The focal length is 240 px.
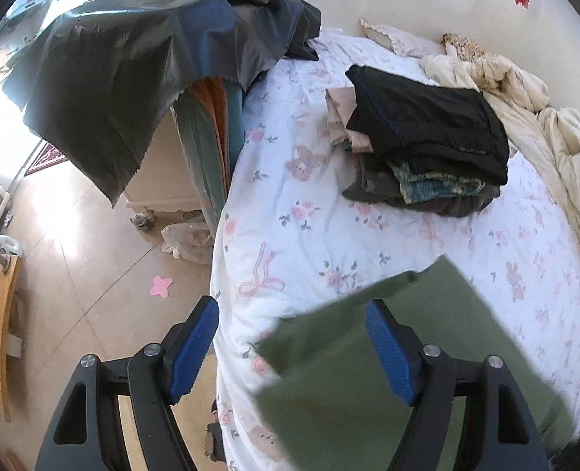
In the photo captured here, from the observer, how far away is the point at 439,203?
310 millimetres

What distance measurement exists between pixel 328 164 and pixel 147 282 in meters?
0.709

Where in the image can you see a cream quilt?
(534,112)

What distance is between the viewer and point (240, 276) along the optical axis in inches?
9.97

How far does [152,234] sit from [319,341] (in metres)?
0.813

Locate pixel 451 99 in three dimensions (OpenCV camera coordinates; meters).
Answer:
(0.252, -0.215, 0.271)

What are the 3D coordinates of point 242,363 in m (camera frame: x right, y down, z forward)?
(-0.047, 0.126, 0.212)

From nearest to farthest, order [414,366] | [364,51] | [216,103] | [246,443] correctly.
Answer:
[414,366] < [246,443] < [216,103] < [364,51]

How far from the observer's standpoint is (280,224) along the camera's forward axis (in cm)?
28.3

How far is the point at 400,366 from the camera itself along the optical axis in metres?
0.067

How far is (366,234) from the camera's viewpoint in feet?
0.965

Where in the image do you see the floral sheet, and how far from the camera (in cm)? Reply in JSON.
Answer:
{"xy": [309, 230], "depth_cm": 28.5}

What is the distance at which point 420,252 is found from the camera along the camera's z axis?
289 millimetres

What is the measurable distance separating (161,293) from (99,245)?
38.9 centimetres

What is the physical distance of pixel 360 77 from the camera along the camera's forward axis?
11.18 inches

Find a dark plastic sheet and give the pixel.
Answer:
[132, 84]

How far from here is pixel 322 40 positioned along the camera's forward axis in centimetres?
79.7

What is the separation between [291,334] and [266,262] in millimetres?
83

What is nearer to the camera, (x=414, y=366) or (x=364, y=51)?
(x=414, y=366)

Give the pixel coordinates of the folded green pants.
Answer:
(342, 392)
